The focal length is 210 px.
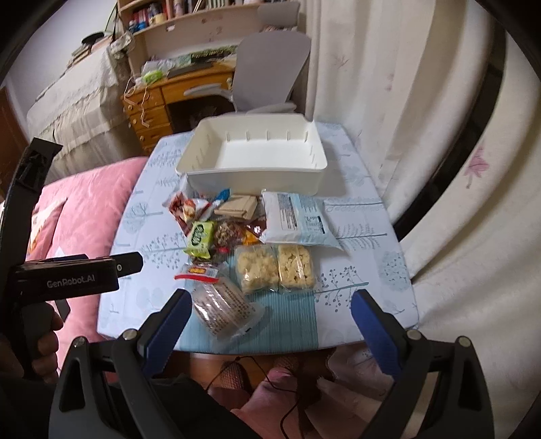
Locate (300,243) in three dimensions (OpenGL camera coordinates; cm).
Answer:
(4.7, -1.7, -33.3)

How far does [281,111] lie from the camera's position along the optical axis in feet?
2.220

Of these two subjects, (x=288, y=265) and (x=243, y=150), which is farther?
(x=243, y=150)

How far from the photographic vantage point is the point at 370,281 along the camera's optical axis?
0.350 metres

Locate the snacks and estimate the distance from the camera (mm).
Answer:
(250, 236), 380 mm

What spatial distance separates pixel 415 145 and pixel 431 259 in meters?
0.213

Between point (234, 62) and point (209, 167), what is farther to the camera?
point (234, 62)

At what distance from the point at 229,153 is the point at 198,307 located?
420 millimetres

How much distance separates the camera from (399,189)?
379 mm

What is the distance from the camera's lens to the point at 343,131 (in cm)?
62.0

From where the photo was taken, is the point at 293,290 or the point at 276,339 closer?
the point at 276,339

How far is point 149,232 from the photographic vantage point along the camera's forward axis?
0.414 m

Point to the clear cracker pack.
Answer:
[224, 311]

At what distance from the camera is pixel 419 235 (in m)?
0.316

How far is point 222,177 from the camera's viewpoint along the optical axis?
0.399m

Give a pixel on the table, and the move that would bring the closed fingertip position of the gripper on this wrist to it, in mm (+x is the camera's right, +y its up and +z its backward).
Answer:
(372, 216), offset (225, 74, -299)

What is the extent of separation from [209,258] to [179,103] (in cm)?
149.8

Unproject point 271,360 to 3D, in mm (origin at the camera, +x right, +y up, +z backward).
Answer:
(-2, -584, -825)

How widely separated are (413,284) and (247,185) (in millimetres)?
401

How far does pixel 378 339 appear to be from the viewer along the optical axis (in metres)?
0.080
